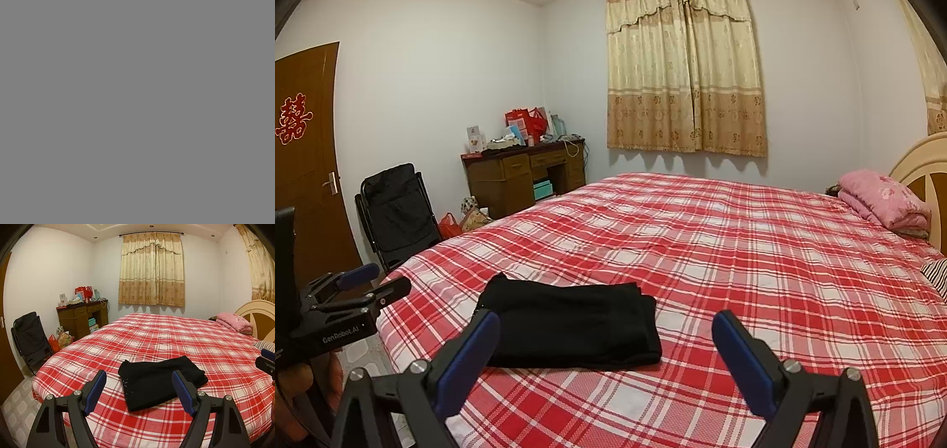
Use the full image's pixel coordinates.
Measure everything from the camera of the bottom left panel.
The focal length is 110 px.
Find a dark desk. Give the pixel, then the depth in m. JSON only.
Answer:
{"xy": [82, 317], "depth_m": 1.801}

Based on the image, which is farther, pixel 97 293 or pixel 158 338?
pixel 97 293

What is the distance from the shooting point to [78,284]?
2.030m

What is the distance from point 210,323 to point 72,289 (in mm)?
2792

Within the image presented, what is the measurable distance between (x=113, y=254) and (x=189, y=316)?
97.89 inches

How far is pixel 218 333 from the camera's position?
2.717 feet

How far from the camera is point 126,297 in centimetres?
232.3

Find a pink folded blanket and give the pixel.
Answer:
(235,324)

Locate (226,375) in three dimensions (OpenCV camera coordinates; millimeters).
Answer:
(367, 133, 322)

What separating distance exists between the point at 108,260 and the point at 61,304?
1684 millimetres

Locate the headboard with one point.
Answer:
(257,311)

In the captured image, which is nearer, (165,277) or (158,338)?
(158,338)

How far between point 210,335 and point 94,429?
0.968 m

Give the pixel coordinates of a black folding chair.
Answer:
(30, 338)

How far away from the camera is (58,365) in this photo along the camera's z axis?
34.5 centimetres

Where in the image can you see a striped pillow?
[264,344]

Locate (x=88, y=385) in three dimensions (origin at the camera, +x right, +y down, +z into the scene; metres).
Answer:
(-0.047, 0.039, 0.086)

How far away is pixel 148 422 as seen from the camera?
0.196 metres

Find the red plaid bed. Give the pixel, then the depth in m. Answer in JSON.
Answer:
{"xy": [172, 336], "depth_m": 0.723}

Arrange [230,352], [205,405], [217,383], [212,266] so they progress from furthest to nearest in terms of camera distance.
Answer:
[212,266] > [230,352] > [217,383] > [205,405]

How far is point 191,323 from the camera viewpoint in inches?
44.61

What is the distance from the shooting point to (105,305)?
8.089ft

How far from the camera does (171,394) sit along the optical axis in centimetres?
24.8
